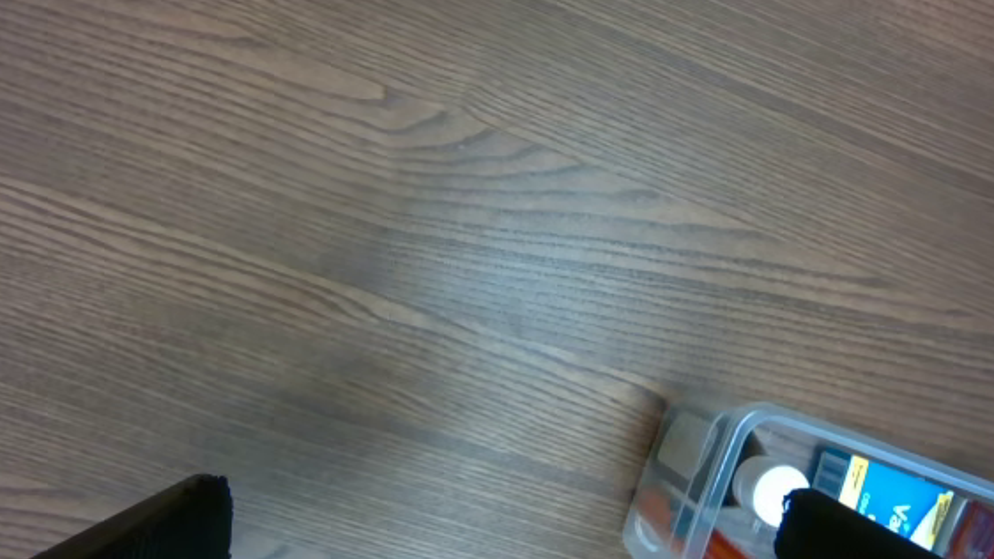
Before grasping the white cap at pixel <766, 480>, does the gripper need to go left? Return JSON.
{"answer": false}
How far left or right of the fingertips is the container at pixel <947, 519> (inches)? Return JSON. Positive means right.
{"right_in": 11.5}
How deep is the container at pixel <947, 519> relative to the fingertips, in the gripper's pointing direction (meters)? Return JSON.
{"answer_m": 0.205}
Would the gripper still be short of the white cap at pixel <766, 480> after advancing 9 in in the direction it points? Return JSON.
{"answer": false}
